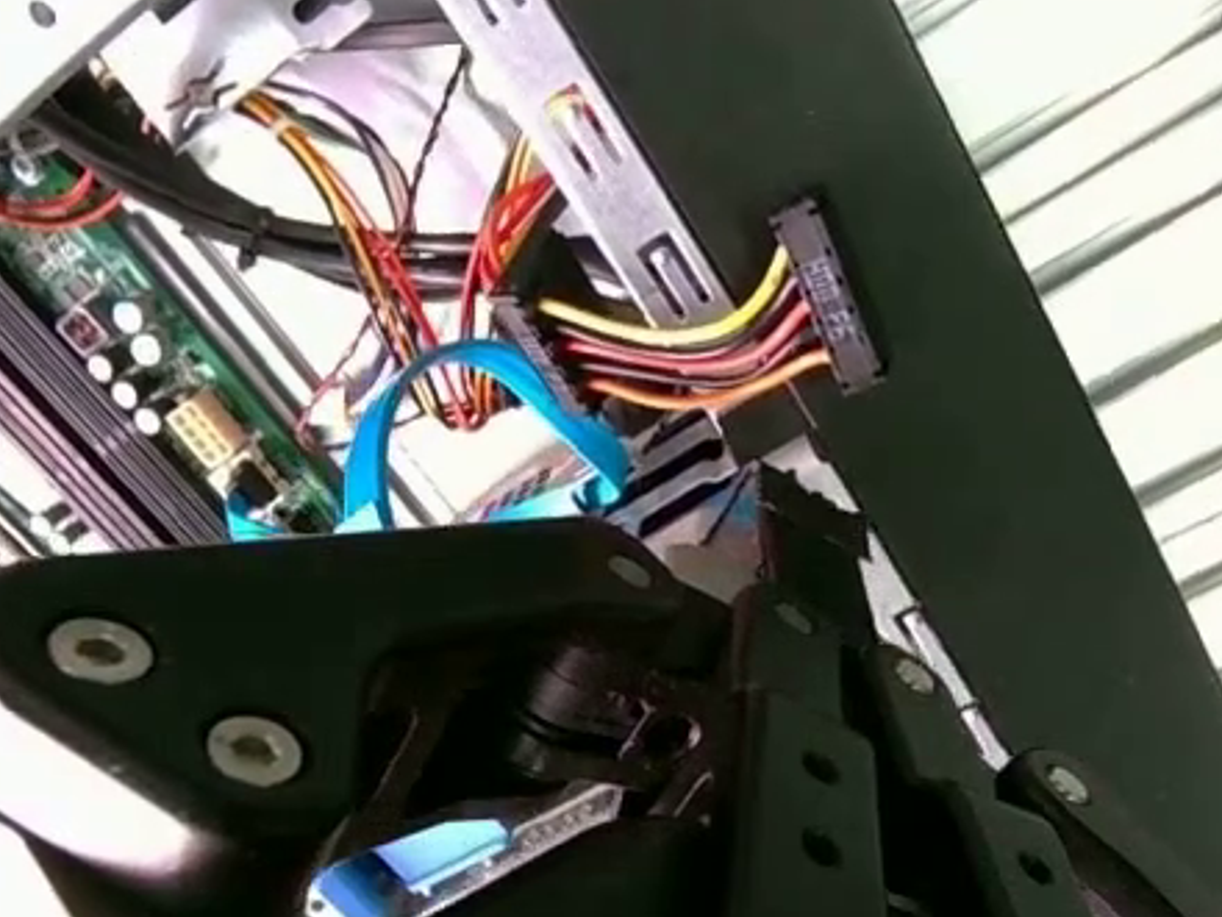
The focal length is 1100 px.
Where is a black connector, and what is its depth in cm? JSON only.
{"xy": [826, 287], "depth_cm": 13.8}
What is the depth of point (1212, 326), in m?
0.331
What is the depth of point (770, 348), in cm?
15.0
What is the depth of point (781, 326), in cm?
14.7
